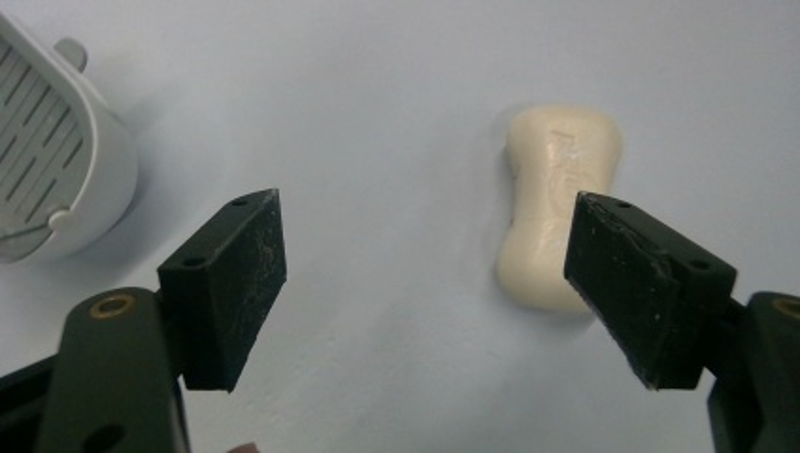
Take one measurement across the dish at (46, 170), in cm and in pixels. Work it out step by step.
Physical size ≈ 9.9 cm
Opposite edges: (68, 38), (68, 253)
Size in pixels = 253 − 38 = 215 px
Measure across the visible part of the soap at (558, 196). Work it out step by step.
Physical size ≈ 9.1 cm
Opposite edges: (547, 310), (568, 105)
Size in pixels = √((568 − 547)² + (310 − 105)²) = 206 px
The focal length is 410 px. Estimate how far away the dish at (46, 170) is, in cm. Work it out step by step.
Distance from the camera = focal length × physical size ÷ size in pixels = 410 × 9.9 ÷ 215 = 18.9 cm
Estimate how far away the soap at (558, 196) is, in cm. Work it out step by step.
Distance from the camera = focal length × physical size ÷ size in pixels = 410 × 9.1 ÷ 206 = 18.1 cm
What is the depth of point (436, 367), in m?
0.186
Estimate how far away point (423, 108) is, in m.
0.218
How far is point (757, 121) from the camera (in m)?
0.205
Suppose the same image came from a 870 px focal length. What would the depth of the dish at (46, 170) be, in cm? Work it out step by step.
Distance from the camera = focal length × physical size ÷ size in pixels = 870 × 9.9 ÷ 215 = 40.1 cm
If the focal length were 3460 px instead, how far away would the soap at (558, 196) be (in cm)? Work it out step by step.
Distance from the camera = focal length × physical size ÷ size in pixels = 3460 × 9.1 ÷ 206 = 152.8 cm
